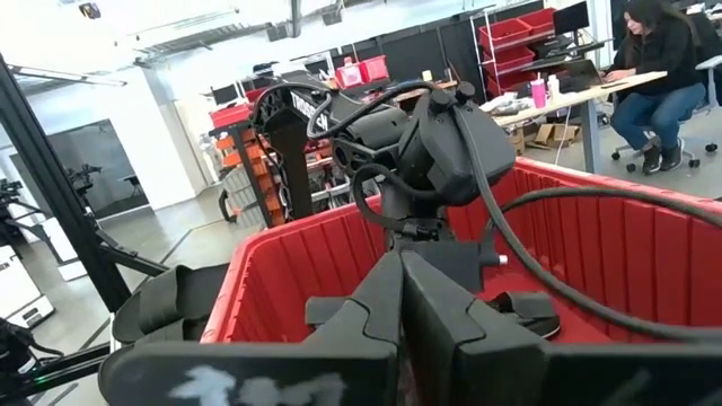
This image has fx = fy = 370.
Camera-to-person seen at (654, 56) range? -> 8 feet
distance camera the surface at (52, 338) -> 9 feet
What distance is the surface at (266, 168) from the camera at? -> 8 feet
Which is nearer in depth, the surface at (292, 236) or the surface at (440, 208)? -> the surface at (440, 208)
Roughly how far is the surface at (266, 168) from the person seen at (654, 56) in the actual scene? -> 9 feet
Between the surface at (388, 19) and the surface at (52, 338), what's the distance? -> 16 feet
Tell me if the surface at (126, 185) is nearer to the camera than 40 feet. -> yes
